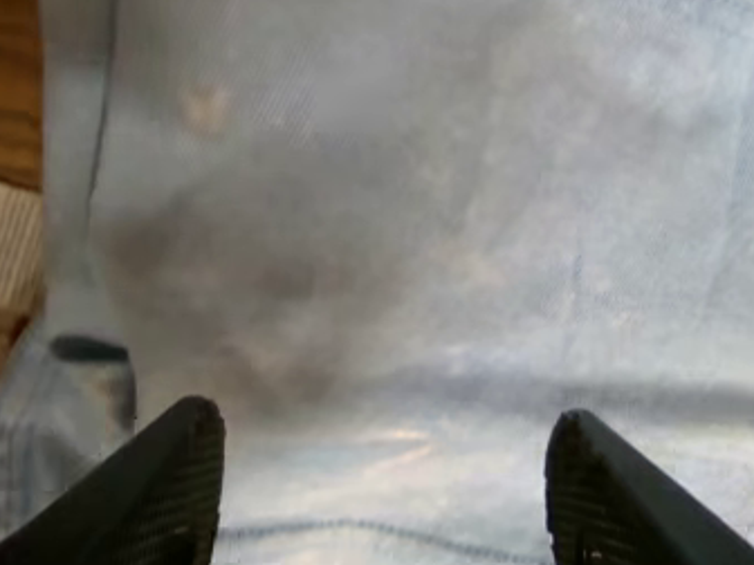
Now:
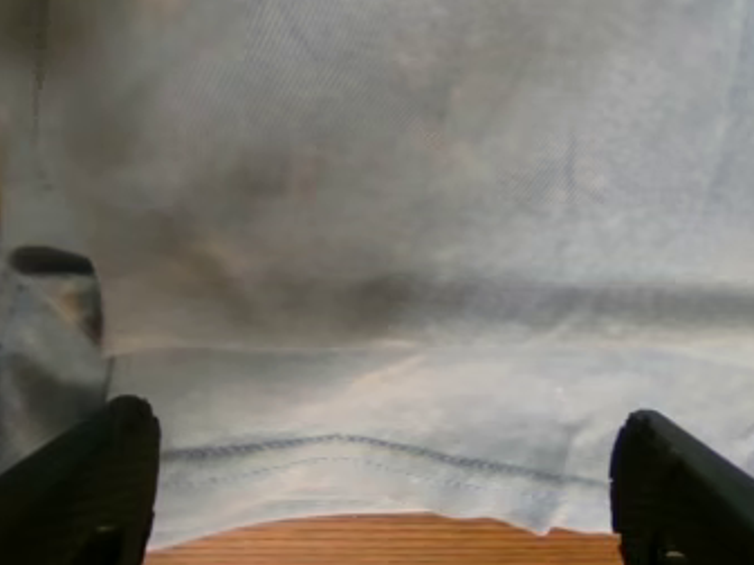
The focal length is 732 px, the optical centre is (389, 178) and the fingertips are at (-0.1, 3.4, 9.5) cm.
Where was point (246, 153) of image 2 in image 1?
[275, 260]
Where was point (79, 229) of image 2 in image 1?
[118, 322]
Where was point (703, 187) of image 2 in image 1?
[702, 293]
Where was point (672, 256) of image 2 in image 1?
[673, 357]
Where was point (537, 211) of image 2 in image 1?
[545, 313]
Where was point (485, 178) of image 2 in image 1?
[497, 282]
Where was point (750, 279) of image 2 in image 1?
[750, 380]
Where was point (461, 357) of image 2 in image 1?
[470, 448]
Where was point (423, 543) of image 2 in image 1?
out of view
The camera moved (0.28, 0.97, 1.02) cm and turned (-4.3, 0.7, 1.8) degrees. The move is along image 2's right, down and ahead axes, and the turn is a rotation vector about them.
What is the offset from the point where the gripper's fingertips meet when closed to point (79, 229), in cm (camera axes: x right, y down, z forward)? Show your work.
In image 1: (118, 322)
Lens distortion: small
Corrected for the turn = (118, 322) rotated by (4.3, -0.7, -1.8) degrees = (115, 275)
Parallax in y = 275 - 229 = 46 px
Pixels from centre = 275 - 178 = 97 px
Depth = (focal length * move down - pixels from centre * move ahead) / parallax = (732 * 0.97 - 97 * 1.02) / 46 = (710.04 - 98.94) / 46 = 611.1 / 46 = 13.3 cm
Right of the camera = (x - centre x) * depth / focal length = (79 - 389) * 13.3 / 732 = -5.6 cm
Down from the camera = (y - centre y) * depth / focal length = (229 - 178) * 13.3 / 732 = 0.9 cm
Offset = (right, down, depth) - fingertips = (-5.6, 0.9, 13.3) - (-0.1, 3.4, 9.5) = (-5.5, -2.5, 3.8) cm
Between the fingers? no
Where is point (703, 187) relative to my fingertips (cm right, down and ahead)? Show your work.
In image 1: (702, 293)
Lens distortion: small
Corrected for the turn = (702, 293) rotated by (4.3, -0.7, -1.8) degrees = (691, 227)
Parallax in y = 227 - 187 = 40 px
Pixels from centre = 227 - 178 = 49 px
Depth = (focal length * move down - pixels from centre * move ahead) / parallax = (732 * 0.97 - 49 * 1.02) / 40 = (710.04 - 49.98) / 40 = 660.06 / 40 = 16.5 cm
Right of the camera = (x - centre x) * depth / focal length = (703 - 389) * 16.5 / 732 = 7.1 cm
Down from the camera = (y - centre y) * depth / focal length = (187 - 178) * 16.5 / 732 = 0.2 cm
Offset = (right, down, depth) - fingertips = (7.1, 0.2, 16.5) - (-0.1, 3.4, 9.5) = (7.2, -3.2, 7.0) cm
Between the fingers? no
